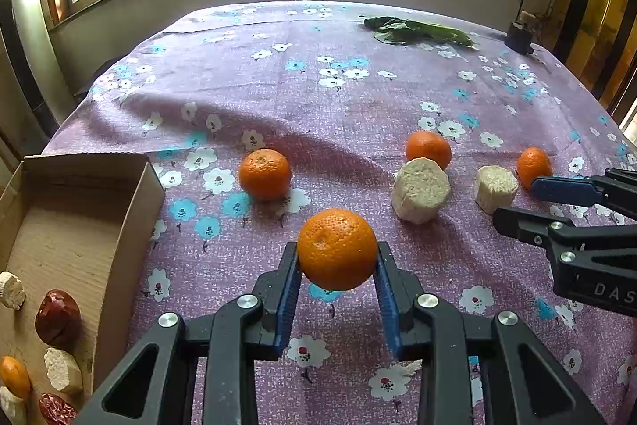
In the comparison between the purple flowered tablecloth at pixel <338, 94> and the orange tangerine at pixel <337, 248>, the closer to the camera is the orange tangerine.
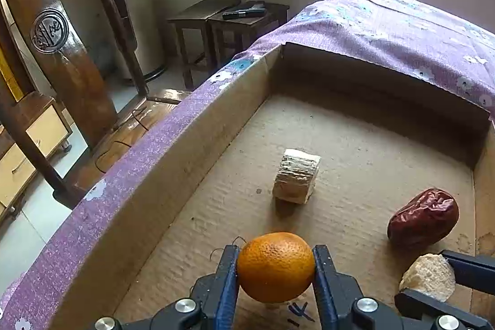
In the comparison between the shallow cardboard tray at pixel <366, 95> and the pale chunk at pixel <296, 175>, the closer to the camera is the pale chunk.
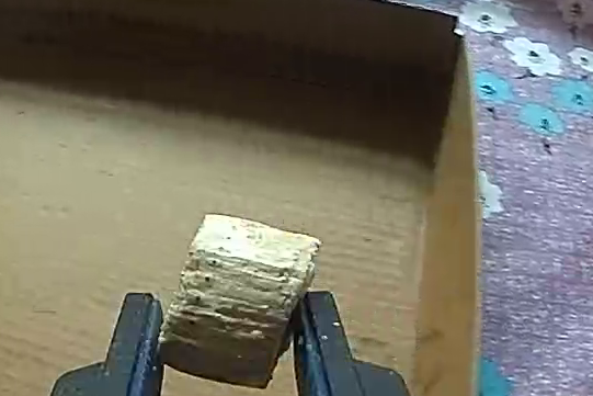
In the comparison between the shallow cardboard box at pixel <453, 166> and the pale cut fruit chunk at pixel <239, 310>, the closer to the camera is the pale cut fruit chunk.
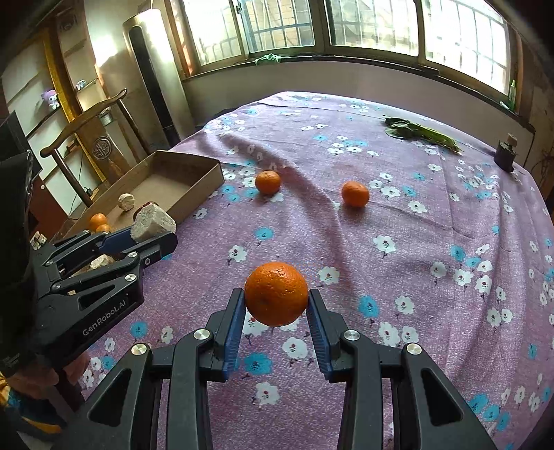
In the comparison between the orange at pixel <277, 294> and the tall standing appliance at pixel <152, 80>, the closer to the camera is the orange.
